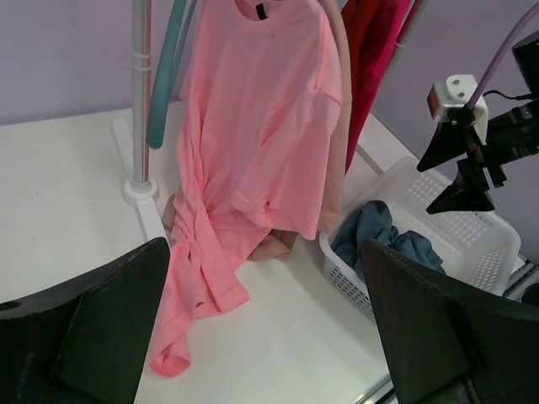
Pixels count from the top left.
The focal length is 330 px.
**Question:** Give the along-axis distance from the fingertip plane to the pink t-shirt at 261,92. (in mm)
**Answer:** 315 mm

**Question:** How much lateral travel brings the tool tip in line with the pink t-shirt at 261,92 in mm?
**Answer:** 13 mm left

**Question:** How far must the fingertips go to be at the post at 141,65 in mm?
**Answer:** 347 mm

